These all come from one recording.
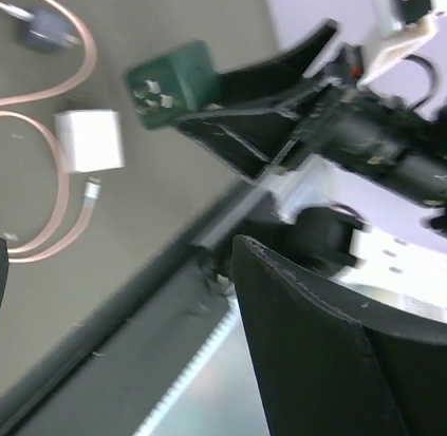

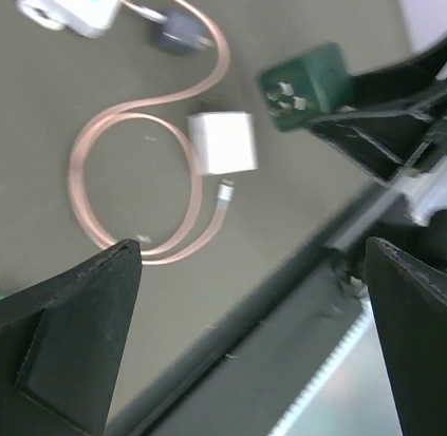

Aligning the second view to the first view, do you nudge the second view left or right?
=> left
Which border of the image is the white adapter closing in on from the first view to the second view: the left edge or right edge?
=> right edge
